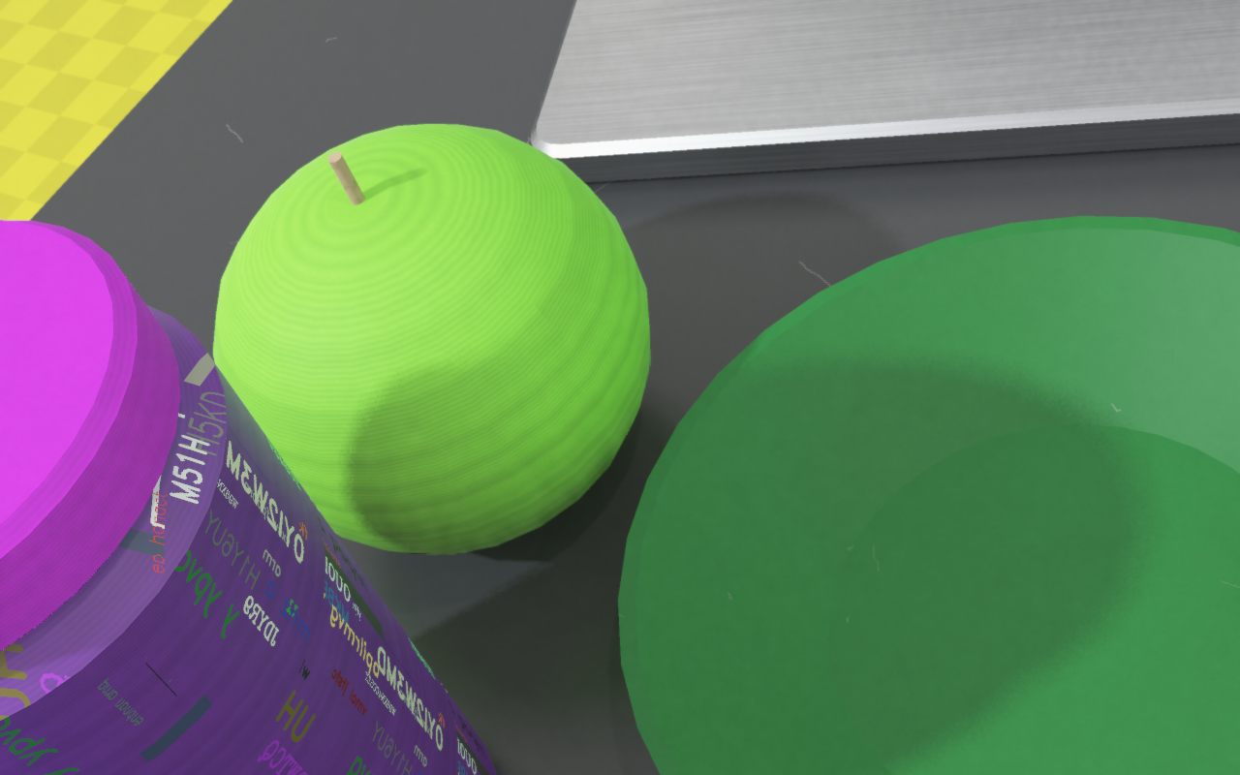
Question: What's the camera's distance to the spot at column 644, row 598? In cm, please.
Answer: 29.4 centimeters

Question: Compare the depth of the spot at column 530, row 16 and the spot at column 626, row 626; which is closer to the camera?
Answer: The spot at column 626, row 626

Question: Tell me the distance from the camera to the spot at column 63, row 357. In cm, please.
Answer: 20.6 centimeters

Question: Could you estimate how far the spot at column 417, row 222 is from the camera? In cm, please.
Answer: 29.5 centimeters

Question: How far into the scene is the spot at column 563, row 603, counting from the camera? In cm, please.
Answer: 32.8 centimeters

